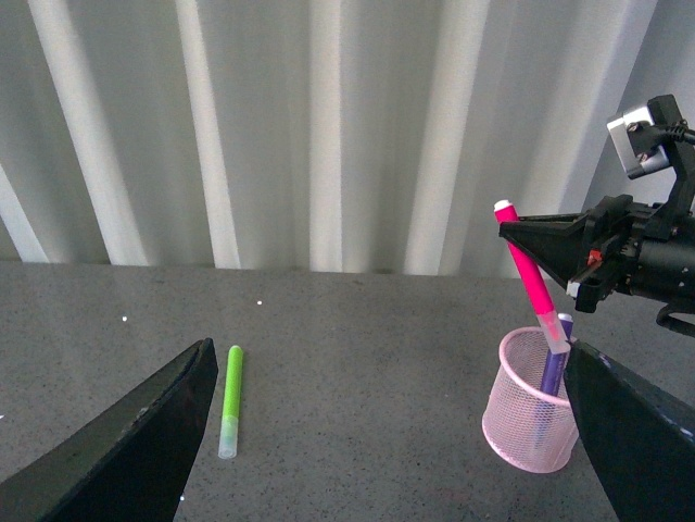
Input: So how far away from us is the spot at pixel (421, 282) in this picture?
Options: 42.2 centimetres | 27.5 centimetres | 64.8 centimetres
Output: 64.8 centimetres
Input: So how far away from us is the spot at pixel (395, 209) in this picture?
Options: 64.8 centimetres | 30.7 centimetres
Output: 64.8 centimetres
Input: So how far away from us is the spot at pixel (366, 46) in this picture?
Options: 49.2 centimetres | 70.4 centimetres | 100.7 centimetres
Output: 49.2 centimetres
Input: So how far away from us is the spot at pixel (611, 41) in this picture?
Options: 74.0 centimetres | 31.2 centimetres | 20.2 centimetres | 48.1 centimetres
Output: 48.1 centimetres
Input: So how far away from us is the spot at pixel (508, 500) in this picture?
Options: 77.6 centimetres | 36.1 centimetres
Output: 36.1 centimetres
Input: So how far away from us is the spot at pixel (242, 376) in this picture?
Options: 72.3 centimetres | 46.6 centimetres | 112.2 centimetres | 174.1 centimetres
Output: 46.6 centimetres
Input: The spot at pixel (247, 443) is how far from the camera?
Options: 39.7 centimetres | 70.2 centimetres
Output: 39.7 centimetres
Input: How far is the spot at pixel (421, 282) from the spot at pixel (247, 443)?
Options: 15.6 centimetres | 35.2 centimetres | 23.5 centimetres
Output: 35.2 centimetres
